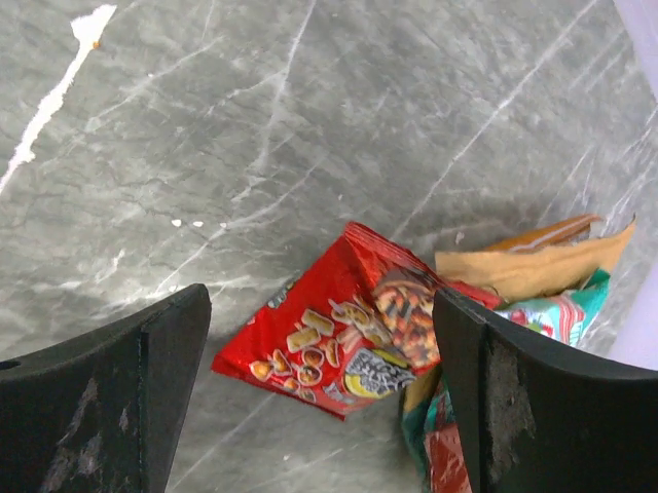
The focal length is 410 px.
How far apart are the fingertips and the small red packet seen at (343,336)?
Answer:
roughly 6.9 centimetres
